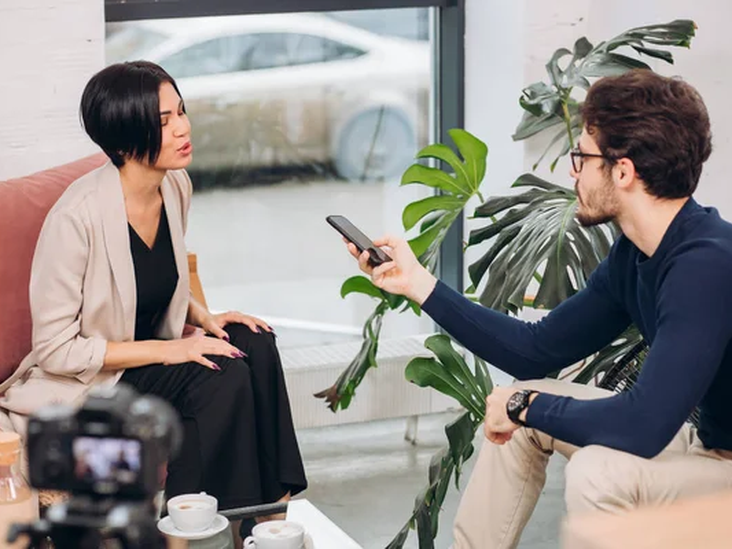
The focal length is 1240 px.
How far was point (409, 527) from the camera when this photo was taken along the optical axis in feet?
8.70

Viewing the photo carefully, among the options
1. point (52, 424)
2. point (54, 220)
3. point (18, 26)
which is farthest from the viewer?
point (18, 26)

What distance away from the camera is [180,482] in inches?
99.5

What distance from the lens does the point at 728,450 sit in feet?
7.03

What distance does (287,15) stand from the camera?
3728 millimetres

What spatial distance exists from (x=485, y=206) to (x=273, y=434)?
703 millimetres

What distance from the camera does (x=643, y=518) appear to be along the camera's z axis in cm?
111

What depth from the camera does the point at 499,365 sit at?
2.36 m

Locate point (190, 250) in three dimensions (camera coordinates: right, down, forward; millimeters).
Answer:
(-531, -73, 3739)

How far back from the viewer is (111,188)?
2641 mm

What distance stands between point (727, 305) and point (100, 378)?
1.31 metres

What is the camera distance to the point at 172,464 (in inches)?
99.5

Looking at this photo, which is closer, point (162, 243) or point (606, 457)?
point (606, 457)

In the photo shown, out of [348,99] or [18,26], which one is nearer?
[18,26]

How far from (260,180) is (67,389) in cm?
135

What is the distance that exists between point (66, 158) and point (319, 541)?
159 centimetres

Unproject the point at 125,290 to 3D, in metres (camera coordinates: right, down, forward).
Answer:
(-0.51, 0.03, 2.64)

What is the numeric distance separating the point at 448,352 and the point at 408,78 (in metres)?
1.40

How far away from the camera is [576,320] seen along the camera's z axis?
7.61ft

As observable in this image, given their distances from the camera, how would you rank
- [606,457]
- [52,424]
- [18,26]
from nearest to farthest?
[52,424] → [606,457] → [18,26]

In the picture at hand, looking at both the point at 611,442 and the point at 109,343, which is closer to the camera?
the point at 611,442

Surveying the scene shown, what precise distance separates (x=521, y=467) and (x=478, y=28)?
1.94 m

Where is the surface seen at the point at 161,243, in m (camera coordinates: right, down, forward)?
(-0.46, -0.07, 2.76)
